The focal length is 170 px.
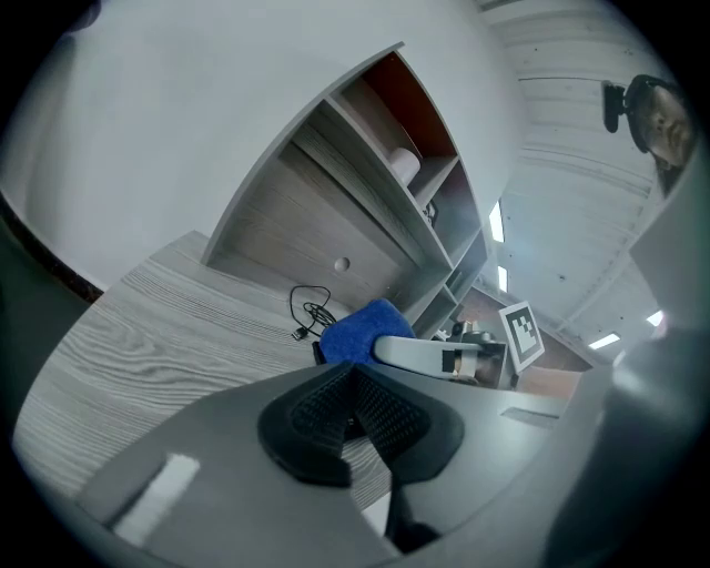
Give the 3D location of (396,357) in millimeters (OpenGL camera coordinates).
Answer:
(39, -68, -141)

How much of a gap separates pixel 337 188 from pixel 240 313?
35.9 cm

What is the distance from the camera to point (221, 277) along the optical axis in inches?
9.08

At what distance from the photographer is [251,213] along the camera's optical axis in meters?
0.327

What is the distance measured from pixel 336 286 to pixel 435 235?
0.335m

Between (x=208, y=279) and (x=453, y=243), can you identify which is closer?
(x=208, y=279)

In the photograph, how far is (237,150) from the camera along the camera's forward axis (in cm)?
25.8

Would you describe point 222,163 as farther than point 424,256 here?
No

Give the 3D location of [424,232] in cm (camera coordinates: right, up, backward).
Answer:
(20.3, 14.5, -45.0)

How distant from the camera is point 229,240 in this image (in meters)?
0.325

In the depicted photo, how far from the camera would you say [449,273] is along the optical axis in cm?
56.3

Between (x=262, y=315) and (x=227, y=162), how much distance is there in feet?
1.102

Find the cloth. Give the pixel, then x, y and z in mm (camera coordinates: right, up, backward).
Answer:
(361, 332), at (7, -49, -160)

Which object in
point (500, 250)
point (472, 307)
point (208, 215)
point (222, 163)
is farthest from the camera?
point (472, 307)

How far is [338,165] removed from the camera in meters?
0.348

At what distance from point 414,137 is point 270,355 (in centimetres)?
60.9

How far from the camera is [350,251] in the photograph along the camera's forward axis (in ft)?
1.630

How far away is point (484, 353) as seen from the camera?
13.2cm
